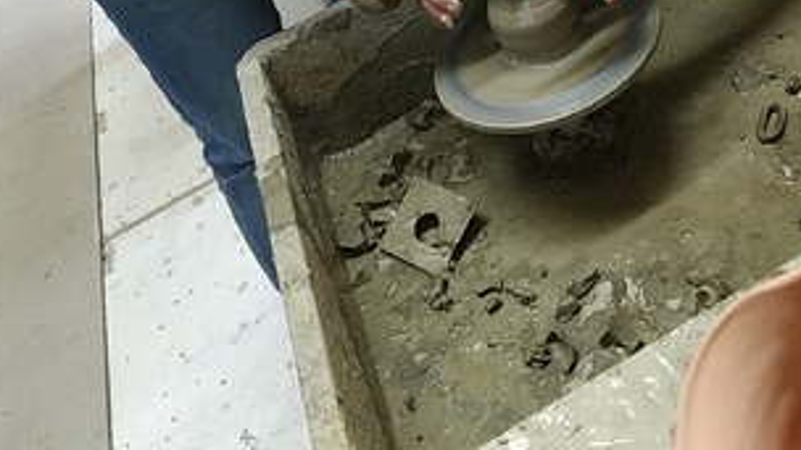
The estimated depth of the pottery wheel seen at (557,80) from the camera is 5.2 feet.
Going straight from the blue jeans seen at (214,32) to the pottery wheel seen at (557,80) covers 1.6 feet.
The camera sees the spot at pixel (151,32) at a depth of 5.9 feet.
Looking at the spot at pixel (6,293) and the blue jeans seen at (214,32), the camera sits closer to the blue jeans seen at (214,32).
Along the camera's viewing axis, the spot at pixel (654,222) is 5.4 feet out.
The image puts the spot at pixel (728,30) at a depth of 6.1 feet.
